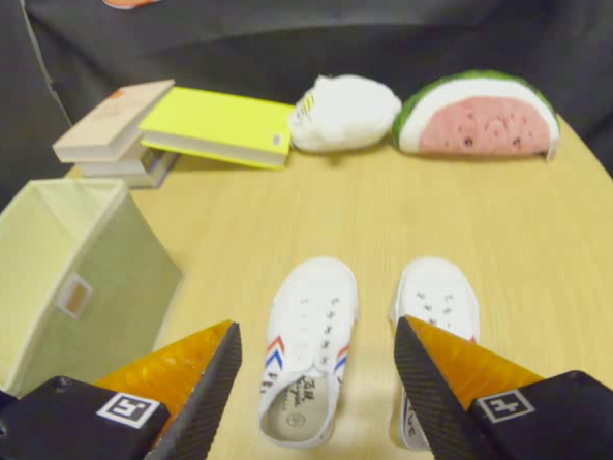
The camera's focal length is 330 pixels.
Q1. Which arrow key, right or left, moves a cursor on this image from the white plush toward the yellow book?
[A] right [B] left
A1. [B]

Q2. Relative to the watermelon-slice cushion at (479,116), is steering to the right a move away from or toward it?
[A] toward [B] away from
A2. [A]

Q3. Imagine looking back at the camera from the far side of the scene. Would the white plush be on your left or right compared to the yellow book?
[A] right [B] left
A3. [B]

